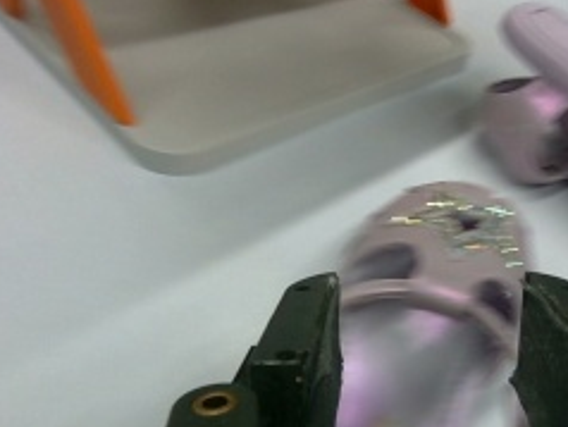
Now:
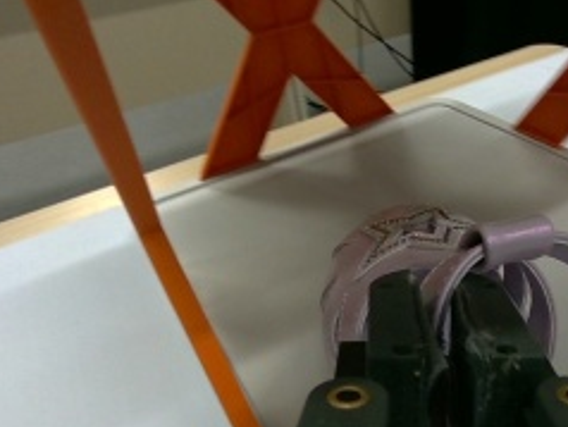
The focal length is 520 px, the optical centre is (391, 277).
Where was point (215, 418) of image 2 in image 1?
[55, 92]
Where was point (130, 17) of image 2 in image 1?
out of view
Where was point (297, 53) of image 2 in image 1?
out of view
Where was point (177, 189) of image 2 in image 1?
out of view
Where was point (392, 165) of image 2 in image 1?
out of view
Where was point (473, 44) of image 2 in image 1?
out of view
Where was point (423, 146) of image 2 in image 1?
out of view
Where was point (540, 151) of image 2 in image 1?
out of view
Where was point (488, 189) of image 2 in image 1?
out of view
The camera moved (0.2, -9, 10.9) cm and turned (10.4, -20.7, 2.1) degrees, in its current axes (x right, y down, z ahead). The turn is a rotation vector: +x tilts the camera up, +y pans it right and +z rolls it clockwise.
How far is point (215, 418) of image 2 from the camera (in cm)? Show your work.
In image 1: (55, 92)
Lens distortion: small
With the camera's turn undone = (55, 92) rotated by (-10.4, 20.7, -2.1) degrees = (283, 219)
Shift in y = 219 - 418 = -199 px
Pixels from centre = 219 - 277 = -58 px
Depth = (focal length * move down - pixels from centre * move ahead) / shift = (520 * (-9) - (-58) * 10.9) / (-199) = (-4680 - (-632.2)) / (-199) = -4047.8 / (-199) = 20.3 cm
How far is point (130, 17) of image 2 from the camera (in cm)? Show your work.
In image 1: out of view, so can't triangulate
Depth ≈ 134.1 cm
